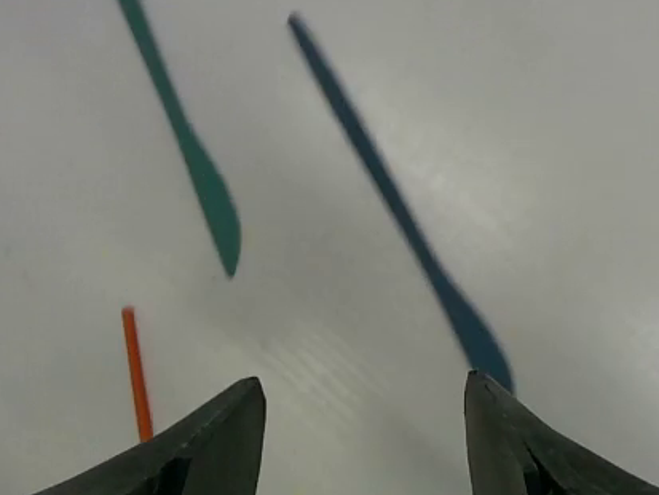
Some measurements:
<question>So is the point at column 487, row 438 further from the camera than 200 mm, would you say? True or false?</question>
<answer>false</answer>
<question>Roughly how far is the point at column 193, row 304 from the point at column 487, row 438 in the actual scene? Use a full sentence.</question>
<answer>The estimated distance from the point at column 487, row 438 to the point at column 193, row 304 is 184 mm.</answer>
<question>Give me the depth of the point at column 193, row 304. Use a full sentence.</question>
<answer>In camera coordinates, the point at column 193, row 304 has a depth of 275 mm.</answer>
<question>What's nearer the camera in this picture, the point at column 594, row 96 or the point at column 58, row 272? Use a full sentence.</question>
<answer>From the camera's viewpoint, the closer of the point at column 594, row 96 and the point at column 58, row 272 is the point at column 594, row 96.</answer>
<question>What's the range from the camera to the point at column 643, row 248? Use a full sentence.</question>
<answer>Measured from the camera, the point at column 643, row 248 is 226 mm away.</answer>
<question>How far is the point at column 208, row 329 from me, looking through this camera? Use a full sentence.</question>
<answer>The point at column 208, row 329 sits 272 mm from the camera.</answer>
